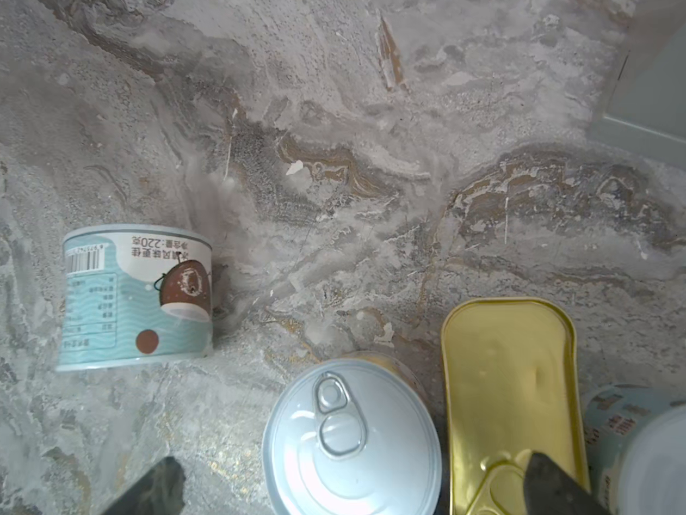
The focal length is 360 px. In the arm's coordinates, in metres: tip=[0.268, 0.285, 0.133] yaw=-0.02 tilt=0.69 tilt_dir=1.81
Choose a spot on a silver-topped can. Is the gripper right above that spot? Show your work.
Silver-topped can: pixel (351, 445)
Where the gripper would land: (375, 427)
Offset right in the image ≈ -0.010 m
Offset up in the image ≈ -0.007 m
Image right, in the arm's axes = (cos(yaw), sin(yaw)) = (cos(-0.02), sin(-0.02)) = (1.000, -0.020)
Image up, in the arm's axes = (-sin(yaw), cos(yaw)) = (0.020, 1.000)
Move = offset right × image right + offset up × image up = -0.010 × (1.000, -0.020) + (-0.007) × (0.020, 1.000) = (-0.010, -0.007) m
Goal = tip + move = (0.268, 0.285) + (-0.010, -0.007) = (0.258, 0.278) m
Length of the move = √((-0.010)² + (-0.007)²) = 0.012 m
Lined up (within 0.02 m)? 0.012 < 0.02, so yes
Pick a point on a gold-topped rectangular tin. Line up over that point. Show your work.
Gold-topped rectangular tin: pixel (507, 341)
Where the gripper would land: (375, 427)
Offset right in the image ≈ 0.057 m
Offset up in the image ≈ 0.032 m
Image right, in the arm's axes = (cos(yaw), sin(yaw)) = (cos(-0.02), sin(-0.02)) = (1.000, -0.020)
Image up, in the arm's axes = (-sin(yaw), cos(yaw)) = (0.020, 1.000)
Move = offset right × image right + offset up × image up = 0.057 × (1.000, -0.020) + 0.032 × (0.020, 1.000) = (0.058, 0.031) m
Goal = tip + move = (0.268, 0.285) + (0.058, 0.031) = (0.326, 0.316) m
Length of the move = √(0.058² + 0.031²) = 0.066 m
Already lined up (within 0.02 m)? 0.066 ≥ 0.02, so no
